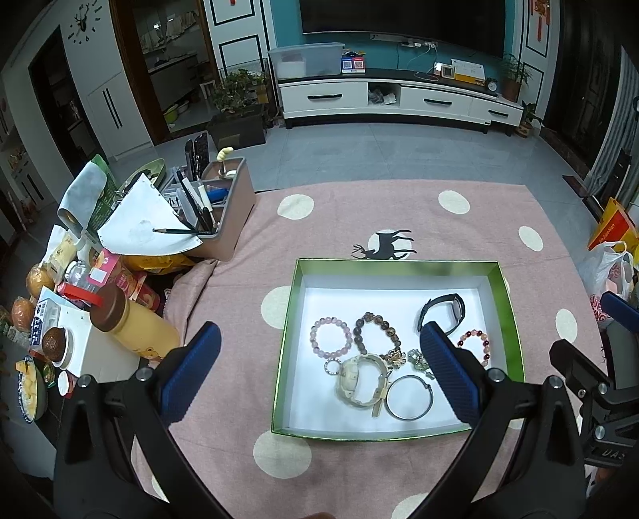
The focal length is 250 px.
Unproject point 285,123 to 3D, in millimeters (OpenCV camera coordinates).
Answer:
(-262, -1002, 1703)

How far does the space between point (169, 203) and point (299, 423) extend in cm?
39.8

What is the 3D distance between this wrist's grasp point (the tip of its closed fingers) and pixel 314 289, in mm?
227

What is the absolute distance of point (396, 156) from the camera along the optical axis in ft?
4.47

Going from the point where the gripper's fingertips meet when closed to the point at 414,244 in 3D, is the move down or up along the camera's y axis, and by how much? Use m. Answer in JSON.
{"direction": "up", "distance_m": 0.048}

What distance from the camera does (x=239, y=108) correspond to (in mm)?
1530

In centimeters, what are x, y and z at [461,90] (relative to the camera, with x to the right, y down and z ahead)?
(106.0, -121.1, 129.2)

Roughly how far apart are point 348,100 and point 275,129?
0.61m

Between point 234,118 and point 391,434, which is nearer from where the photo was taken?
point 391,434

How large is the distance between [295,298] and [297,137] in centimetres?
154.8

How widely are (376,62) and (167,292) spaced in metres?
2.04

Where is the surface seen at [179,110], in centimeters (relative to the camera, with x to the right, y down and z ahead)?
(-183.3, -187.2, 244.8)

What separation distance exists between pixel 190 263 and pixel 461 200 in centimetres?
54.9

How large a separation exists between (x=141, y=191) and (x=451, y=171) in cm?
148.3

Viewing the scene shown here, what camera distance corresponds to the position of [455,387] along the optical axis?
7.0 centimetres

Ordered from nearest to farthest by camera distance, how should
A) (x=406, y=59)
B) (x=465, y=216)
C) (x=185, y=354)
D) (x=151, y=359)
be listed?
1. (x=185, y=354)
2. (x=151, y=359)
3. (x=465, y=216)
4. (x=406, y=59)

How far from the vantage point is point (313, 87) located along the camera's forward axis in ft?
4.55

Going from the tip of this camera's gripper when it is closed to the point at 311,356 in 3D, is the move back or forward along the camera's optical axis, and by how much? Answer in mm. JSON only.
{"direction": "forward", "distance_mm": 167}

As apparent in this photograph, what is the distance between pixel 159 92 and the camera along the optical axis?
190.7 centimetres

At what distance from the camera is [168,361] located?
0.240ft

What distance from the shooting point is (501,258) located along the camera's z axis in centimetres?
35.7

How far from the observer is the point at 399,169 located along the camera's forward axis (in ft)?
4.20

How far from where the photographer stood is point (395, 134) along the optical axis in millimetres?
1529

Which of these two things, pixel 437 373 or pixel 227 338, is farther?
pixel 227 338

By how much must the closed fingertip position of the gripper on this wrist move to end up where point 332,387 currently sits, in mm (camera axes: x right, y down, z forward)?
(17, 131, 140)

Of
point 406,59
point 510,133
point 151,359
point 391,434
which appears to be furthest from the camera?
point 510,133

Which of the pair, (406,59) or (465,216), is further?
(406,59)
